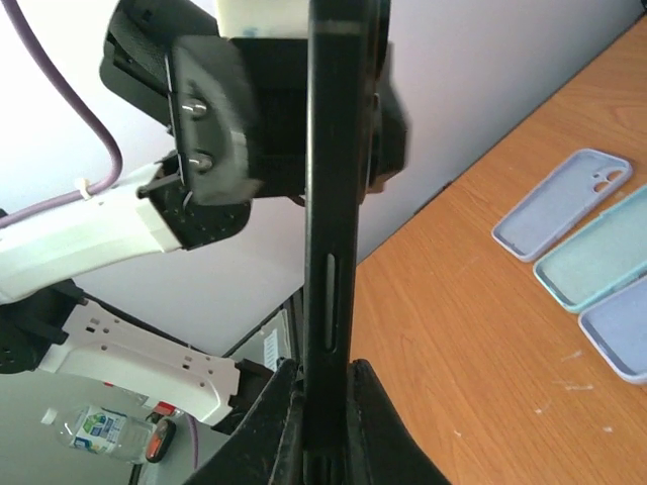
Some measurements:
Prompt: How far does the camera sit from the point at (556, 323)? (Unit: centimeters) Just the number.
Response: 39.1

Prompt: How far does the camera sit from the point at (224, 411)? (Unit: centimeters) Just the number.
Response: 44.7

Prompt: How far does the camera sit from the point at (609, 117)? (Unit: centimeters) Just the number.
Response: 48.6

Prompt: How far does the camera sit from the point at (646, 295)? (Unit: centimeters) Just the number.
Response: 34.4

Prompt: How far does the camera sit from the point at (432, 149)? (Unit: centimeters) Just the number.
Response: 68.6

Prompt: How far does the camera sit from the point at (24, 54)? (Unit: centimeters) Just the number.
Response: 53.1

